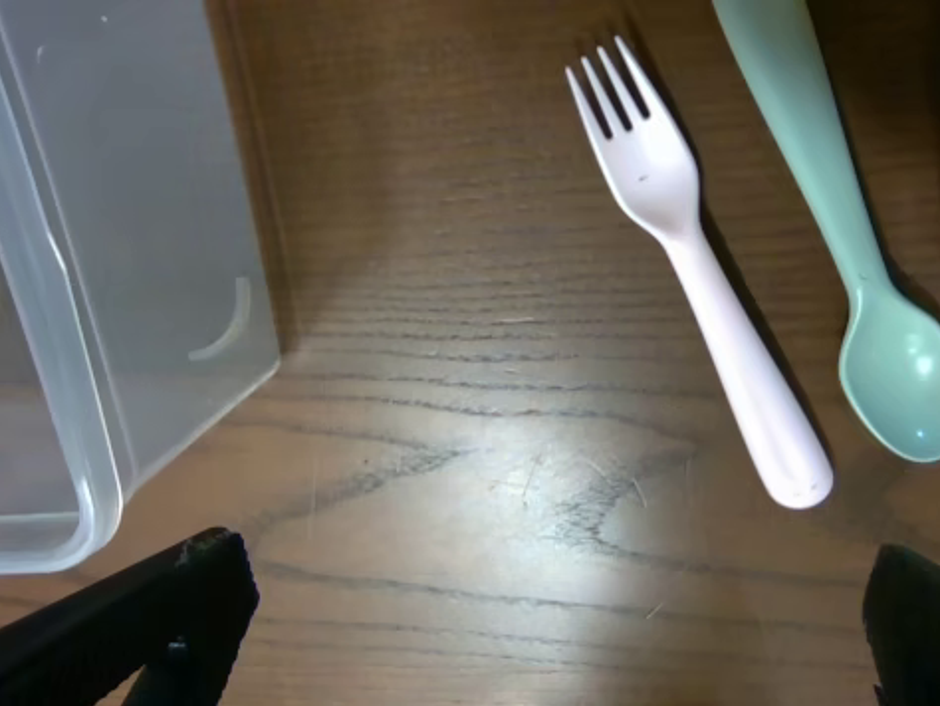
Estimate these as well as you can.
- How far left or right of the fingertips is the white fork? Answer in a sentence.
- It comes to 2.6 centimeters to the right.
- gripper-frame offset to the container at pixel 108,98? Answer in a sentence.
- It's 11.8 centimeters to the left, 6.3 centimeters up and 10.9 centimeters forward in the gripper's frame.
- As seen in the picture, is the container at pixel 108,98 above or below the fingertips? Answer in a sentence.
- The container at pixel 108,98 appears above the fingertips in the picture.
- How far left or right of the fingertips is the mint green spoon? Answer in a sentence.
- It comes to 10.6 centimeters to the right.
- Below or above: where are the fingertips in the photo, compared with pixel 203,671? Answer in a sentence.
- The fingertips appear above pixel 203,671 in the photo.
